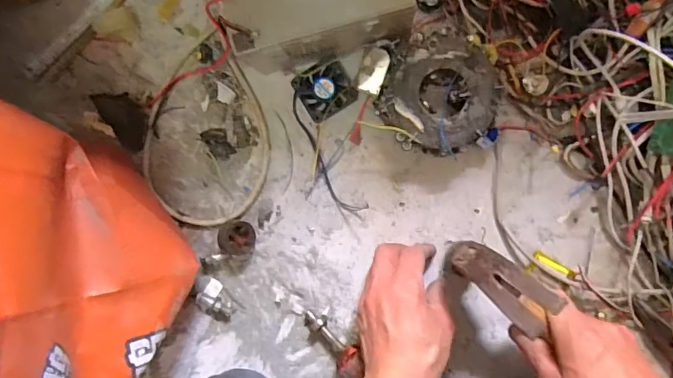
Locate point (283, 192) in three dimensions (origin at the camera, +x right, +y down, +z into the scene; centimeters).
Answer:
(-5.3, 0.4, 49.2)

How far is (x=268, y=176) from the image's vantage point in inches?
19.43

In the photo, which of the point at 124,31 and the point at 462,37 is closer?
the point at 462,37

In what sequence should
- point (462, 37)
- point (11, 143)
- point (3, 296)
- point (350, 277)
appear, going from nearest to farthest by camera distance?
point (3, 296)
point (11, 143)
point (462, 37)
point (350, 277)

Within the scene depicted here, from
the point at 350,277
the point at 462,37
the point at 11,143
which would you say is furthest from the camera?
the point at 350,277

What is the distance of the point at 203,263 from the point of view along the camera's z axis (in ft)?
1.589

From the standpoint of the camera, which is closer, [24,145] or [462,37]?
[24,145]

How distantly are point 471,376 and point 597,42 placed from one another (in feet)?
1.099

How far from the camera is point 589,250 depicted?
0.459m

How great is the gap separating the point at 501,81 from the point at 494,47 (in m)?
0.032

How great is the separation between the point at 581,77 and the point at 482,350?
276mm

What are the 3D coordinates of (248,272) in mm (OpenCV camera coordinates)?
(-88, 83, 497)

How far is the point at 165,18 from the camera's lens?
1.646ft

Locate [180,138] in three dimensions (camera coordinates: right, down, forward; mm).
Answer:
(-159, -51, 506)

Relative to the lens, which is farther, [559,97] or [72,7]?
[72,7]

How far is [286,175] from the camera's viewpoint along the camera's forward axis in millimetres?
491

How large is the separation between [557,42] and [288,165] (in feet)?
0.908

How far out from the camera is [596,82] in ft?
1.435

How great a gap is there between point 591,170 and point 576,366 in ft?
0.609

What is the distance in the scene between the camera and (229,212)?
50.4 centimetres

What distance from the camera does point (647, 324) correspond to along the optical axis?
0.448 metres

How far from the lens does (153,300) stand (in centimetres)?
42.1

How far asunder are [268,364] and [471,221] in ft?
0.825
